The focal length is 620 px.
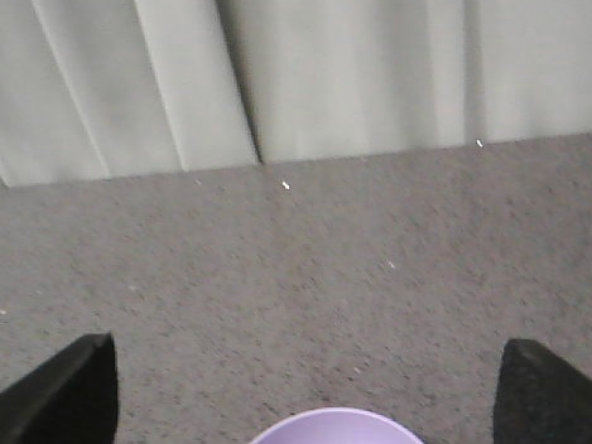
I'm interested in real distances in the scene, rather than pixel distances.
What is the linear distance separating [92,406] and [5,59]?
68.2 centimetres

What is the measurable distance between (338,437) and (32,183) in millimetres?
569

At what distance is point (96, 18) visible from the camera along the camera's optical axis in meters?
0.653

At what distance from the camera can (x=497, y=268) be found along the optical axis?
1.727 ft

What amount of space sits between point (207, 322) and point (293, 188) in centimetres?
19.9

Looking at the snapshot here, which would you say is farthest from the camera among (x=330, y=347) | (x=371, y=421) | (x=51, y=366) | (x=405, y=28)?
(x=405, y=28)

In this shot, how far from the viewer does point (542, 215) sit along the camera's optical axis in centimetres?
56.9

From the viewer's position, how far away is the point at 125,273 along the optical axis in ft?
2.025

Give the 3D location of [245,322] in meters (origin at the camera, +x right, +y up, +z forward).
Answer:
(-0.043, -0.085, 0.531)

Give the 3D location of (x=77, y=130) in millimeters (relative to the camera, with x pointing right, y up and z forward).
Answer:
(-255, 107, 748)

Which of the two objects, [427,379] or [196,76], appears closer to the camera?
[427,379]

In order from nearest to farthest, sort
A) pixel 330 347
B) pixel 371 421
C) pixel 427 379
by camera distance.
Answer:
pixel 371 421 < pixel 427 379 < pixel 330 347

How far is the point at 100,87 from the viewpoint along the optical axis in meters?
0.695

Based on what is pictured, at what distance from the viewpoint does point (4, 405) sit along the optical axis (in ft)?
0.295

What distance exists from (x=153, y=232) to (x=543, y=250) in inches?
15.05

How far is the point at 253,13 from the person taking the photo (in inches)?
25.57

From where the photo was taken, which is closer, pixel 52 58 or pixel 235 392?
pixel 235 392

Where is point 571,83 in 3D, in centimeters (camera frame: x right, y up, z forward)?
(28.0, 14.1, 64.0)

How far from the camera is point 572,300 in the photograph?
48.5cm

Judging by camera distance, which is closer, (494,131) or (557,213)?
(557,213)

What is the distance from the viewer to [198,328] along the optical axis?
53.6 centimetres

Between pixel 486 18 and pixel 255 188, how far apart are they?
29.4cm

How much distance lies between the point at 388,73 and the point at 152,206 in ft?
0.963
